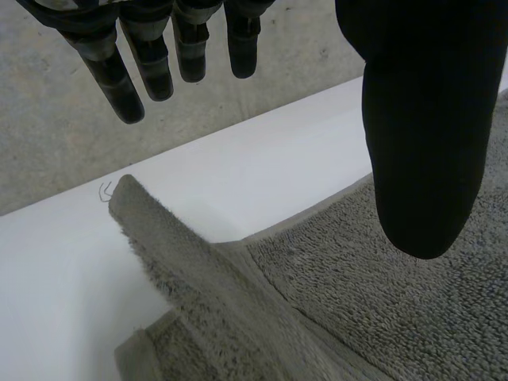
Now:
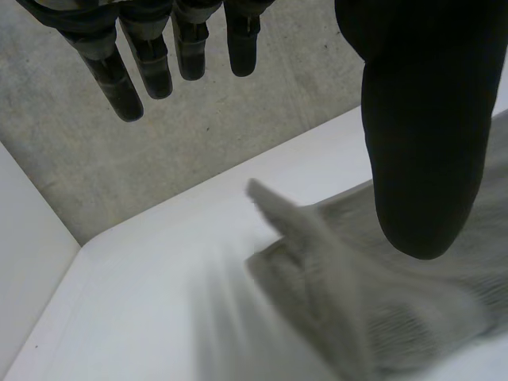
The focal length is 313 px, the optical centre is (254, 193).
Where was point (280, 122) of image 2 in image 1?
[216, 105]
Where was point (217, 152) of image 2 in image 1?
[129, 135]
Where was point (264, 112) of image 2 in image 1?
[197, 88]
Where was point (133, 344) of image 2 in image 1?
out of view
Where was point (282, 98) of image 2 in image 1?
[220, 74]
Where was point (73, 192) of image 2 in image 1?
out of view
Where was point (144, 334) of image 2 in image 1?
out of view
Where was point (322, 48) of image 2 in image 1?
[270, 23]
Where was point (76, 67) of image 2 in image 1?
out of view
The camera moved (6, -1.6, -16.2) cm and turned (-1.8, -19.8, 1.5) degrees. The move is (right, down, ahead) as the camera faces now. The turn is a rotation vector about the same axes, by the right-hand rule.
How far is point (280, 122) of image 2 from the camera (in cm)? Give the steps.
Same point in image 1: (216, 105)
Lens distortion: small
Without the rotation = (216, 105) rotated by (1.8, 19.8, -1.5) degrees = (323, 92)
Disparity in x = 323 - 280 = 43 px
Pixels from centre = 323 - 254 = 69 px
Depth = (focal length · move right - pixels from centre · move ahead) / disparity = (313 · 6 - 69 · (-16.2)) / 43 = (1878 - (-1117.8)) / 43 = 2995.8 / 43 = 69.7 cm
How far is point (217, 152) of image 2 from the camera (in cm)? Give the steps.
Same point in image 1: (129, 135)
Lens distortion: small
Without the rotation = (129, 135) rotated by (1.8, 19.8, -1.5) degrees = (241, 131)
Disparity in x = 241 - 217 = 24 px
Pixels from centre = 241 - 254 = -13 px
Depth = (focal length · move right - pixels from centre · move ahead) / disparity = (313 · 6 - (-13) · (-16.2)) / 24 = (1878 - 210.6) / 24 = 1667.4 / 24 = 69.5 cm
